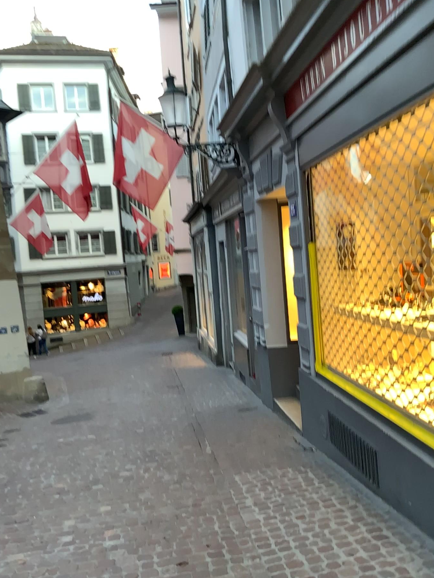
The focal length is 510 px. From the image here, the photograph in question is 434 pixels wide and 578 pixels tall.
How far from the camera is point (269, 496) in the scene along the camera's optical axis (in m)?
4.14

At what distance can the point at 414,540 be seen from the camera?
10.4 ft

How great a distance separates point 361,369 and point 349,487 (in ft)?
3.22

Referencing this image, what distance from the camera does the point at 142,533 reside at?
370cm

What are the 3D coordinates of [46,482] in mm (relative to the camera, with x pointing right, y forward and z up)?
(-1652, 4991, -1875)

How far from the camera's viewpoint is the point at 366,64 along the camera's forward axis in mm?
3418

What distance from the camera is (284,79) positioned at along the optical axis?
4.77 m

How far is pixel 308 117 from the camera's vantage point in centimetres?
451

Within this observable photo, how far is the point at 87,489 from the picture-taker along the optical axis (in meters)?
4.71

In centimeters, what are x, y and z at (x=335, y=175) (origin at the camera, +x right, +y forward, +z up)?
(103, 447, 100)

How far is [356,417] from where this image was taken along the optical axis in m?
4.15

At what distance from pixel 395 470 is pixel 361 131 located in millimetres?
2392

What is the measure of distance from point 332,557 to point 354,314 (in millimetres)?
2059

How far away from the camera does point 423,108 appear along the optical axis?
304 cm

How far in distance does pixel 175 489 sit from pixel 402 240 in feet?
9.27

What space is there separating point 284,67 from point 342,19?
1043mm

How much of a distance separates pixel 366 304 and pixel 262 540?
1.99 m

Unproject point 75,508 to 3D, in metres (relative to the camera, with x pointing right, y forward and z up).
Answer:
(-1.18, 4.28, -1.82)
